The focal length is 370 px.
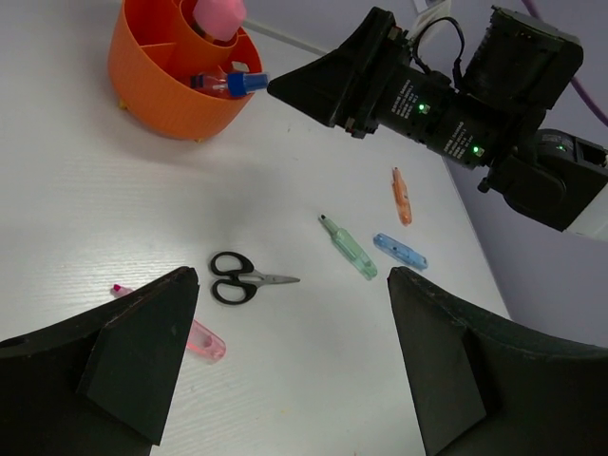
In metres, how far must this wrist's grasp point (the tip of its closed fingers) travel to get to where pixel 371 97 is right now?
0.202

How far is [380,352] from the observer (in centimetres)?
48.9

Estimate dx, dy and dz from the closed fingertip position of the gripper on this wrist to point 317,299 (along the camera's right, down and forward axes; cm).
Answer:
(2.0, 6.6, 31.1)

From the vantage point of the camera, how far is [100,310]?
97 millimetres

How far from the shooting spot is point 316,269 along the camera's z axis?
1.573 ft

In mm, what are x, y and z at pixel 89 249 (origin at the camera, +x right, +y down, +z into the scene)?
(-190, 14, 324)

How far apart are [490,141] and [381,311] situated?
0.301 meters

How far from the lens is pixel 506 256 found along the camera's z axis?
80.7 centimetres

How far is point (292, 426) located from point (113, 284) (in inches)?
8.72

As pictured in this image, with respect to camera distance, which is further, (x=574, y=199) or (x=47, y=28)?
(x=47, y=28)

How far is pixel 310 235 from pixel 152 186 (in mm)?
206

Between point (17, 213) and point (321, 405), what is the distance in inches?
13.44

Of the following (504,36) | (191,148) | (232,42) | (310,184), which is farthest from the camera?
(310,184)

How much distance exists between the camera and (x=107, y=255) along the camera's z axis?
1.085 feet

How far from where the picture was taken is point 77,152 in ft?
1.147

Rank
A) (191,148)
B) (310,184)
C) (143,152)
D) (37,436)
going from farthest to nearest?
(310,184) → (191,148) → (143,152) → (37,436)

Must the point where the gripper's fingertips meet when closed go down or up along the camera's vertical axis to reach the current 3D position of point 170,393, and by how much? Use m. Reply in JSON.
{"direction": "down", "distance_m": 0.036}

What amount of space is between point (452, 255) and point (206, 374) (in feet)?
1.731

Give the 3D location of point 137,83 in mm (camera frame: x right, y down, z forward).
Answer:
(-161, -143, 351)

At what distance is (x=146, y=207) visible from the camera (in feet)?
1.216

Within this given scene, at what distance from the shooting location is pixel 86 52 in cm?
39.7

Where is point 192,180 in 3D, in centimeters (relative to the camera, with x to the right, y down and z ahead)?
(-12.8, -5.9, 41.6)

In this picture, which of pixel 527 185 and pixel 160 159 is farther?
pixel 160 159

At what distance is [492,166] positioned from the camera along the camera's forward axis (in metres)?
0.293

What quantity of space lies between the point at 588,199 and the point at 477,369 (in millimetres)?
279

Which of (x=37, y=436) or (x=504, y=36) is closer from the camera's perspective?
(x=37, y=436)

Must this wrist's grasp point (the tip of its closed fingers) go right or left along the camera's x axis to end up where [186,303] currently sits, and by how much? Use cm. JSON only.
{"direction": "left", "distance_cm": 3.8}
